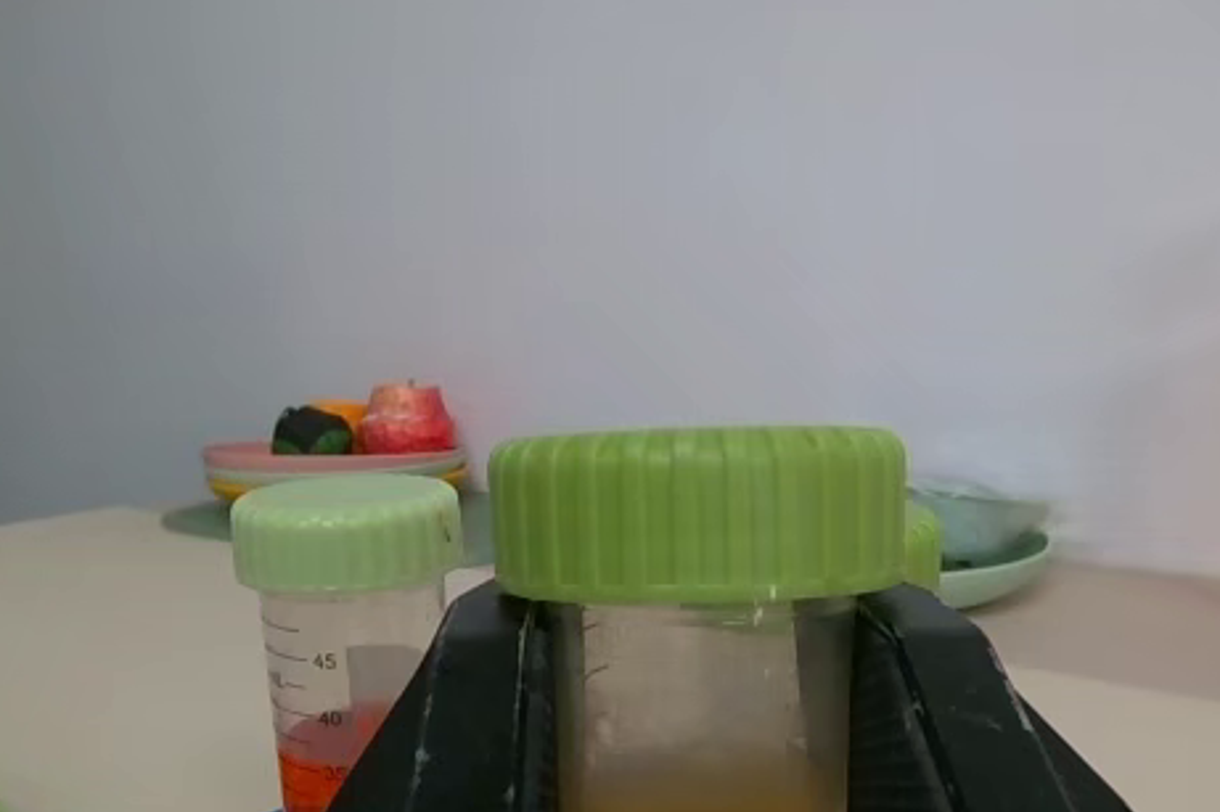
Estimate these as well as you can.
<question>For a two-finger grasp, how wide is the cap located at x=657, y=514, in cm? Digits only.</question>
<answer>1.2</answer>
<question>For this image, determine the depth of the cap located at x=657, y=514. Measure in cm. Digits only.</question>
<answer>7.4</answer>
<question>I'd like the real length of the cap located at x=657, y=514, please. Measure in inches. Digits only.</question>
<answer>1.2</answer>
